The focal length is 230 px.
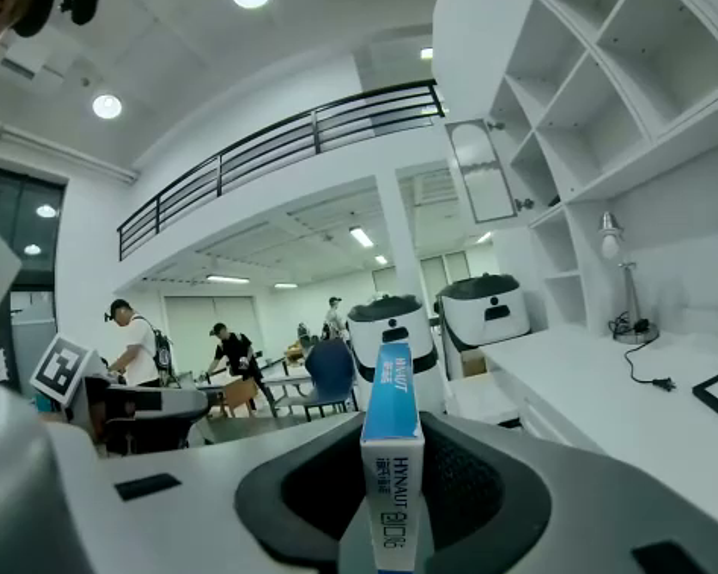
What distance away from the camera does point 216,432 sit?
7.446 feet

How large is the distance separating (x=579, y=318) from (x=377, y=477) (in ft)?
3.90

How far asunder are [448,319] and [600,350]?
97.6 centimetres

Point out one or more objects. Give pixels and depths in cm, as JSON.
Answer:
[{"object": "small box", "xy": [393, 460], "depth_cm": 7.2}]

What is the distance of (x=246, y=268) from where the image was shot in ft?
15.69

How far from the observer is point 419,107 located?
2.27m

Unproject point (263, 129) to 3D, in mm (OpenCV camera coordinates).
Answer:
(-1307, -2063, 2676)

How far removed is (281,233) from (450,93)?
2.97 meters

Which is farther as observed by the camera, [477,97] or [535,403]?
[477,97]

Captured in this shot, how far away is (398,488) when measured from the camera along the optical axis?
72mm

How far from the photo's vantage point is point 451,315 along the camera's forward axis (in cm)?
136.5

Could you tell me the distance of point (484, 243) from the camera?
17.759ft

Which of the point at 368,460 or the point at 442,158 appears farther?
the point at 442,158

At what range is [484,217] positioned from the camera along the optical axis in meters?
0.89

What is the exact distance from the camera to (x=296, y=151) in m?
2.55

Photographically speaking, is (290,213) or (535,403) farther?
(290,213)

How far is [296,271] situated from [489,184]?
500.9cm

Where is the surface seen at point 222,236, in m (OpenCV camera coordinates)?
(-1.747, -0.654, 2.756)
